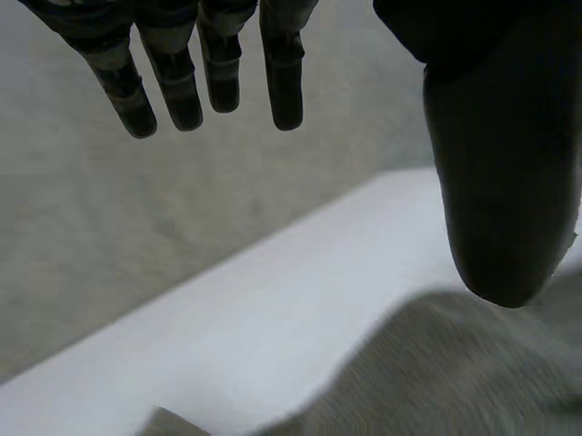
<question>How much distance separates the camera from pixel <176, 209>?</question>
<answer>0.64 metres or so.</answer>
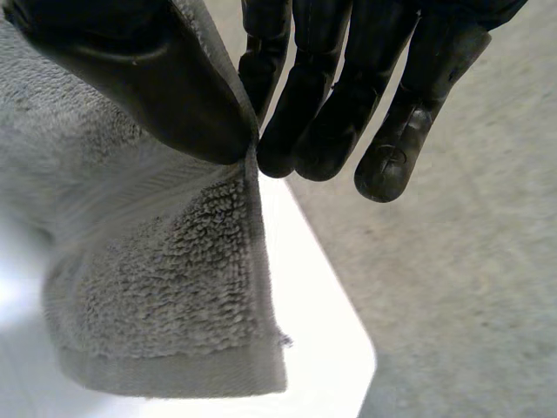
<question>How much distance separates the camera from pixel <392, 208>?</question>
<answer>0.64 metres or so.</answer>
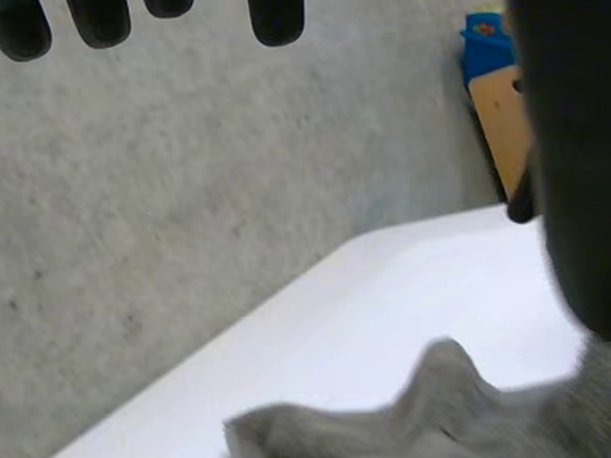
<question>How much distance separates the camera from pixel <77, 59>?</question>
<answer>0.71 metres or so.</answer>
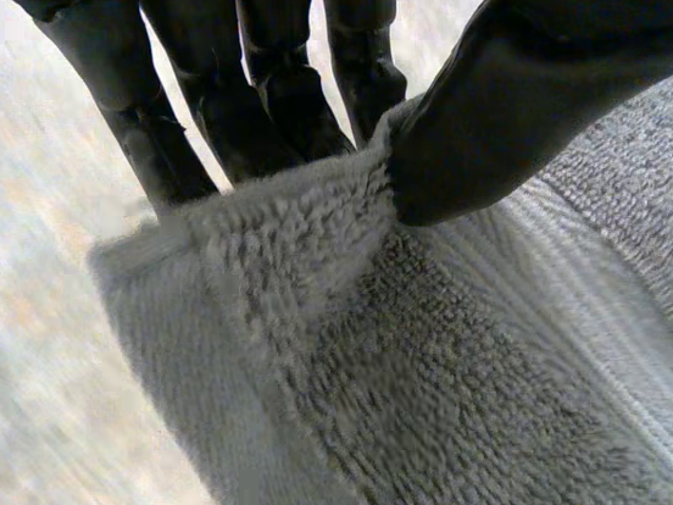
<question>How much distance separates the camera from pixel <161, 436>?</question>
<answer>0.57 metres or so.</answer>
